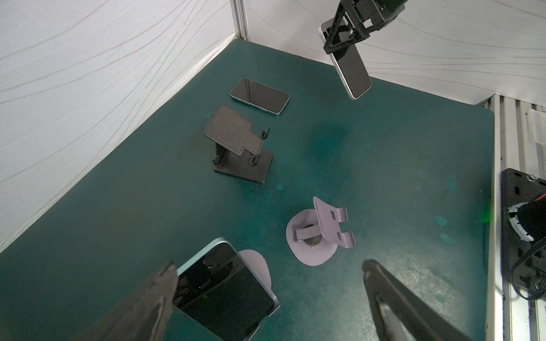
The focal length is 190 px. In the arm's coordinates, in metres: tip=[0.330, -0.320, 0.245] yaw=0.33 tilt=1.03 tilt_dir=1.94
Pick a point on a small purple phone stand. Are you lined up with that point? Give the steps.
Small purple phone stand: at (315, 236)
Going straight down, the gripper lands at: (277, 286)
Error right in the image ≈ 0.061 m
Error up in the image ≈ 0.061 m
Image right, in the arm's axes = (cos(yaw), sin(yaw)) = (cos(0.33), sin(0.33)) = (0.946, 0.324)
Image up, in the arm's axes = (-sin(yaw), cos(yaw)) = (-0.324, 0.946)
Move = error right * image right + error up * image up = 0.061 * (0.946, 0.324) + 0.061 * (-0.324, 0.946) = (0.038, 0.077) m
New position = tip + move = (0.330, -0.320) + (0.038, 0.077) = (0.368, -0.243) m
Length of the move = sqrt(0.038^2 + 0.077^2) = 0.086 m
Lined up (within 0.02 m)? 0.086 >= 0.02, so no
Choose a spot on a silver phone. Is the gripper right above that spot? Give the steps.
Silver phone: at (222, 295)
Going straight down, the gripper lands at: (277, 286)
Error right in the image ≈ -0.057 m
Error up in the image ≈ -0.010 m
Image right, in the arm's axes = (cos(yaw), sin(yaw)) = (cos(0.33), sin(0.33)) = (0.946, 0.324)
Image up, in the arm's axes = (-sin(yaw), cos(yaw)) = (-0.324, 0.946)
Move = error right * image right + error up * image up = -0.057 * (0.946, 0.324) + (-0.010) * (-0.324, 0.946) = (-0.051, -0.028) m
New position = tip + move = (0.330, -0.320) + (-0.051, -0.028) = (0.279, -0.348) m
Length of the move = sqrt((-0.051)^2 + (-0.028)^2) = 0.058 m
Lined up (within 0.02 m)? 0.058 >= 0.02, so no
